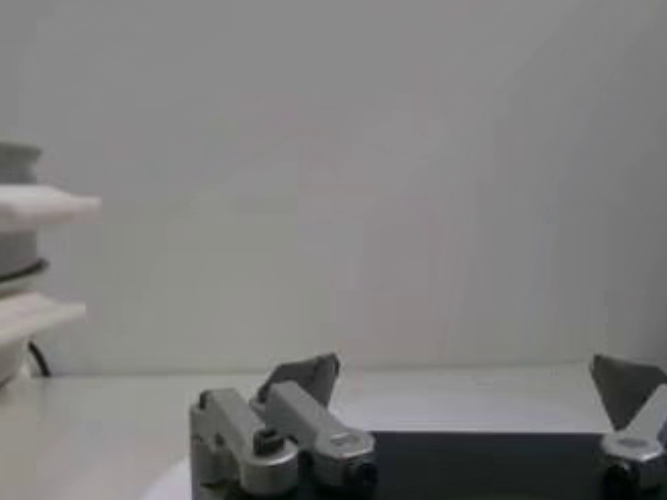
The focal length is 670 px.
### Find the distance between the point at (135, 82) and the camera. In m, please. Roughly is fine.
Around 0.70 m.

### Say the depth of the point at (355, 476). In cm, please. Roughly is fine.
Around 15 cm.

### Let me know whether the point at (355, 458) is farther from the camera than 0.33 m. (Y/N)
N

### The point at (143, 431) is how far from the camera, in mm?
Looks like 577 mm.

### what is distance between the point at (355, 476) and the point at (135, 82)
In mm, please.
They're about 631 mm apart.

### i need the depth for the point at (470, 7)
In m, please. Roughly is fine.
Close to 0.67 m.

